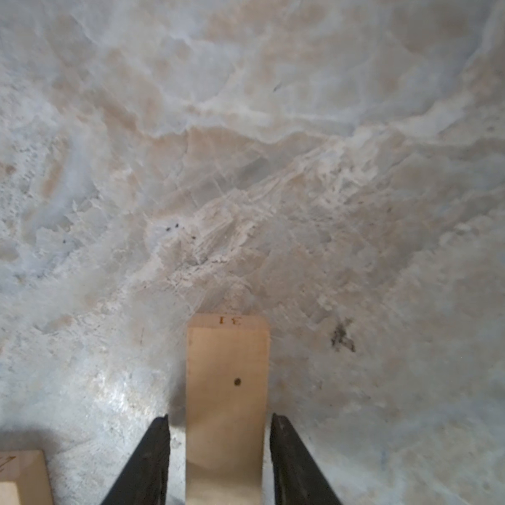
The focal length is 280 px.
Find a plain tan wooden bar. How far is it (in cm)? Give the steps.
Location: (229, 341)
Edges: (186, 408), (265, 411)
Size in the image = sqrt((265 - 186)**2 + (411 - 408)**2) = 79 px
True size ~ 2.4 cm
Distance from the camera = focal length * true size / size in the image = 280 * 2.4 / 79 = 8.5 cm
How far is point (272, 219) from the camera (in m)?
0.093
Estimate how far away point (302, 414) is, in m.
0.101
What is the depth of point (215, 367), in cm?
8.5
